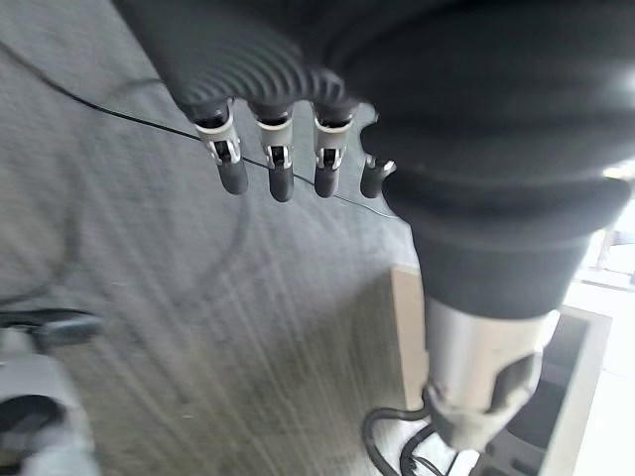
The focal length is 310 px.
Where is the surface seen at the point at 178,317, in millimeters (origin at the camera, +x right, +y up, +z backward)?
(-364, -154, -777)

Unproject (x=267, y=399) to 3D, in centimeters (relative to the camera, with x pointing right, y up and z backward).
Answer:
(-19.7, -49.7, -108.3)

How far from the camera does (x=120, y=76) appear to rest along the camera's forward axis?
23.32 inches

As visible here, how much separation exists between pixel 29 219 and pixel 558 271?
0.735 meters

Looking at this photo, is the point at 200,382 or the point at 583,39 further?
the point at 200,382

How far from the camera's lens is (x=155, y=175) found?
67.4cm

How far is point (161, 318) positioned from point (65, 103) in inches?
18.40

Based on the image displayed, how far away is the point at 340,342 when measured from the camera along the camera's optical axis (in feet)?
4.518

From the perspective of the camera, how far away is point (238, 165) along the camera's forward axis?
0.565 feet

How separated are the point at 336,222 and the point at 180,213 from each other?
1.968 feet

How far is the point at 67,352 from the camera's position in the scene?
2.036ft

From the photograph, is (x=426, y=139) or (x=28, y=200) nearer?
(x=426, y=139)

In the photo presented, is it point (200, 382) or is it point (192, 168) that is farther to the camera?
point (200, 382)

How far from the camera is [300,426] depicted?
126.4 centimetres

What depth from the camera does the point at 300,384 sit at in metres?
1.209

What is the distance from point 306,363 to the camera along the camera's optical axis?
1.213m

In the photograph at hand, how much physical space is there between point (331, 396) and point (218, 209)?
1.012 m

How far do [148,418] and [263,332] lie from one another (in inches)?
14.45

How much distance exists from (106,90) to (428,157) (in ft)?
2.405

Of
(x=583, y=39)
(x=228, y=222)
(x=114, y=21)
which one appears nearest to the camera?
(x=583, y=39)

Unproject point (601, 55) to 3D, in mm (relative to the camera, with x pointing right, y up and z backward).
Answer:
(40, 29, -45)

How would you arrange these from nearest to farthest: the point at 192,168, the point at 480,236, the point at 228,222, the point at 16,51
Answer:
the point at 480,236 → the point at 16,51 → the point at 192,168 → the point at 228,222

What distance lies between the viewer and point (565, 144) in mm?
51
